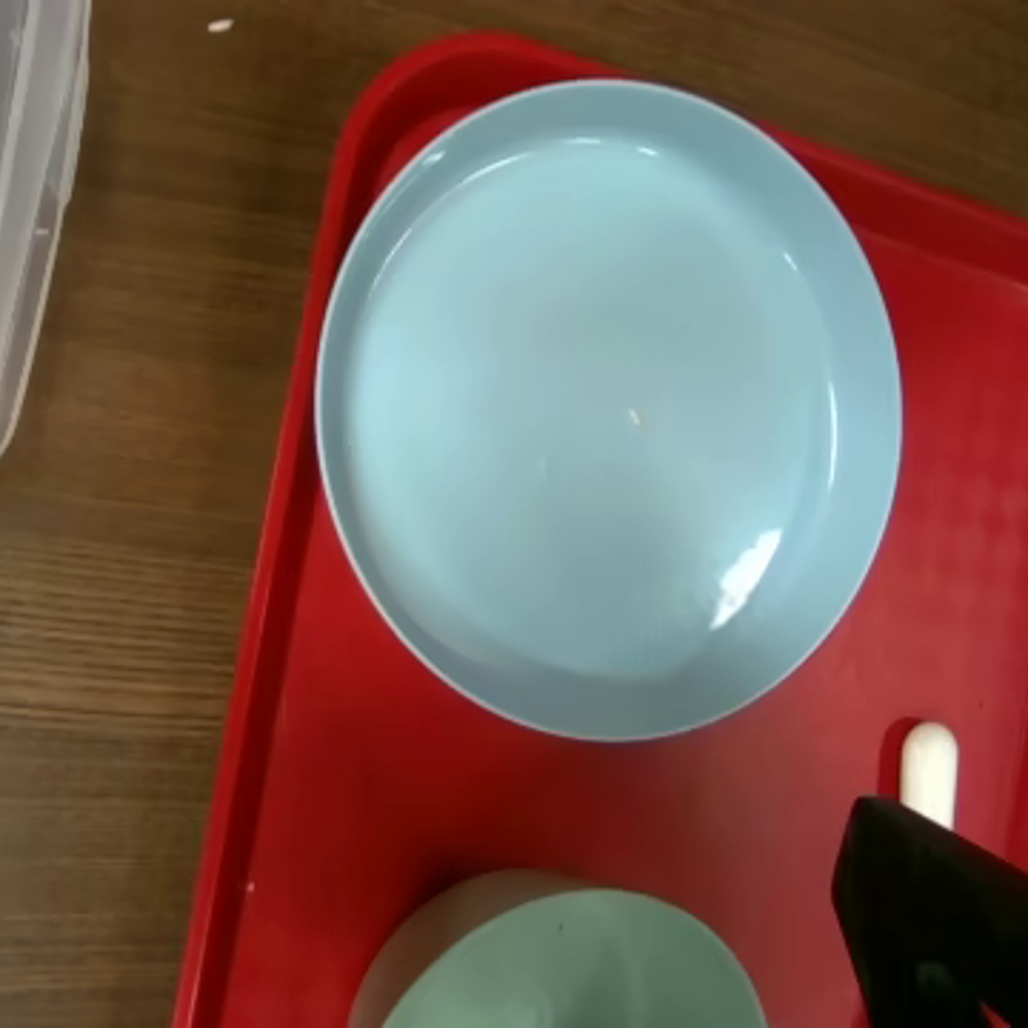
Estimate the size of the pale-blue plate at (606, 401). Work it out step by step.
Actual size ≈ 18.6 cm
Edges: (609, 81), (609, 741)
Size in pixels = 741 - 81 = 660 px
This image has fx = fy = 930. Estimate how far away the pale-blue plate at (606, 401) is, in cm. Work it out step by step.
Depth = focal length * actual size / size in pixels = 930 * 18.6 / 660 = 26.2 cm
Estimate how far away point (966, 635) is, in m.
0.323
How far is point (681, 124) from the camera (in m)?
0.268
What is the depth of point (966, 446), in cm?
32.0
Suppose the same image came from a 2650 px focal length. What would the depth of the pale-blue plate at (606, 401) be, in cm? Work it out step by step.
Depth = focal length * actual size / size in pixels = 2650 * 18.6 / 660 = 74.7 cm
